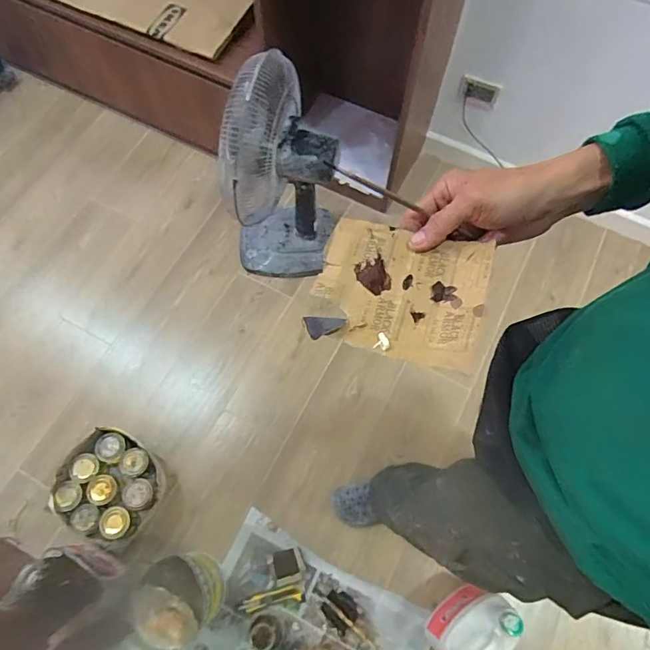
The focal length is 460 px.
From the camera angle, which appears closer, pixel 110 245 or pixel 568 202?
pixel 568 202

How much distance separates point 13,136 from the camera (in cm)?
151.4

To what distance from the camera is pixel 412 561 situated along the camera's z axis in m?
1.165

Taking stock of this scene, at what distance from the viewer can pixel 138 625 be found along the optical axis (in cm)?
98.5

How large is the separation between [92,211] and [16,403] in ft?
2.232

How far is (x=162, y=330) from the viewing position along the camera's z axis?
1398mm

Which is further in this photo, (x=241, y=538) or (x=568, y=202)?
(x=241, y=538)

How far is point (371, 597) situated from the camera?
1.146 m

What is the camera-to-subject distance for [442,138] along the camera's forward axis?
1.536 metres

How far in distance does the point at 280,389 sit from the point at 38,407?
0.672 metres

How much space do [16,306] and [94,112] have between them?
0.754 meters

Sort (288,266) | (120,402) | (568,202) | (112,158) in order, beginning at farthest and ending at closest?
(112,158) > (288,266) > (120,402) > (568,202)

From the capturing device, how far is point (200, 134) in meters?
1.655

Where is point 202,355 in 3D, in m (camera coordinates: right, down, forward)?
(-0.367, 0.090, 1.387)

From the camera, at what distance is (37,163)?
1.547 meters

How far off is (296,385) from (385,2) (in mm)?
1024

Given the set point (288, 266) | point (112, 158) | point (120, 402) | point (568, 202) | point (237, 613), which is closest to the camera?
point (568, 202)

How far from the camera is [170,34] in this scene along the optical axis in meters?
1.269

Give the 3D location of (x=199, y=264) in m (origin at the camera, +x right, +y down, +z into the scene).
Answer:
(-0.391, -0.190, 1.448)

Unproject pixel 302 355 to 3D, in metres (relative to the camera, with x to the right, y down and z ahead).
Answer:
(-0.067, 0.094, 1.405)

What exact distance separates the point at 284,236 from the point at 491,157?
80.7 cm

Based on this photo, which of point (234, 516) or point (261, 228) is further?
point (261, 228)

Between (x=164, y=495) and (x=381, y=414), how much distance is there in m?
0.613
